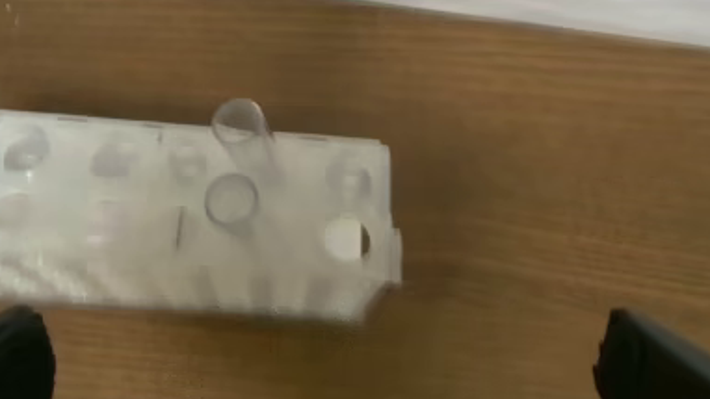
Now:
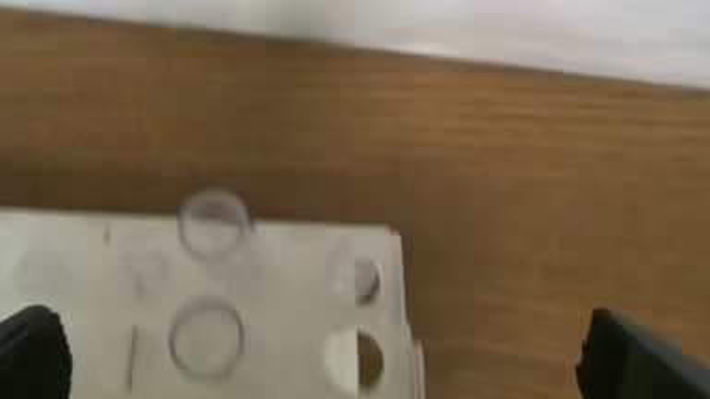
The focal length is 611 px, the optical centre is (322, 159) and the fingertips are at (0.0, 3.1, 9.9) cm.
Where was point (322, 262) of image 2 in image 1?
[325, 164]
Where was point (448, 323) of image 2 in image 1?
[445, 241]
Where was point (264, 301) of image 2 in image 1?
[279, 190]
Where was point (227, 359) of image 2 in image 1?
[247, 212]
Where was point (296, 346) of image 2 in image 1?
[302, 223]
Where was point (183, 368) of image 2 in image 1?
[214, 220]
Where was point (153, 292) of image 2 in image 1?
[194, 180]
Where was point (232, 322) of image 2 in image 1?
[249, 188]
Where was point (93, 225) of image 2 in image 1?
[149, 130]
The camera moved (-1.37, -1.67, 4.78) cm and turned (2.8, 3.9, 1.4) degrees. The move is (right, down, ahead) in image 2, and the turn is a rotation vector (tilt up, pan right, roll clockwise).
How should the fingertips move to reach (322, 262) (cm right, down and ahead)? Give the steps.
Match in image 1: (325, 164)
Lens distortion: small
Without the rotation = (325, 164) rotated by (-2.8, -3.9, -1.4) degrees = (284, 194)
Parallax in y = 194 - 262 = -68 px
Pixels from centre = 194 - 159 = 35 px
Depth = (focal length · move down - pixels from centre · move ahead) / parallax = (611 · (-1.67) - 35 · 4.78) / (-68) = (-1020.37 - 167.3) / (-68) = -1187.67 / (-68) = 17.5 cm
Right of the camera = (x - centre x) · depth / focal length = (322 - 322) · 17.5 / 611 = 0.0 cm
Down from the camera = (y - centre y) · depth / focal length = (262 - 159) · 17.5 / 611 = 3.0 cm
Offset = (right, down, depth) - fingertips = (0.0, 3.0, 17.5) - (0.0, 3.1, 9.9) = (0.0, -0.1, 7.6) cm
Between the fingers? no
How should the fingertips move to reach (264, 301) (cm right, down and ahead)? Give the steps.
Match in image 1: (279, 190)
Lens distortion: small
Without the rotation = (279, 190) rotated by (-2.8, -3.9, -1.4) degrees = (238, 222)
Parallax in y = 222 - 301 = -79 px
Pixels from centre = 222 - 159 = 63 px
Depth = (focal length · move down - pixels from centre · move ahead) / parallax = (611 · (-1.67) - 63 · 4.78) / (-79) = (-1020.37 - 301.14) / (-79) = -1321.51 / (-79) = 16.7 cm
Right of the camera = (x - centre x) · depth / focal length = (264 - 322) · 16.7 / 611 = -1.6 cm
Down from the camera = (y - centre y) · depth / focal length = (301 - 159) · 16.7 / 611 = 3.9 cm
Offset = (right, down, depth) - fingertips = (-1.6, 3.9, 16.7) - (0.0, 3.1, 9.9) = (-1.6, 0.8, 6.8) cm
Between the fingers? no
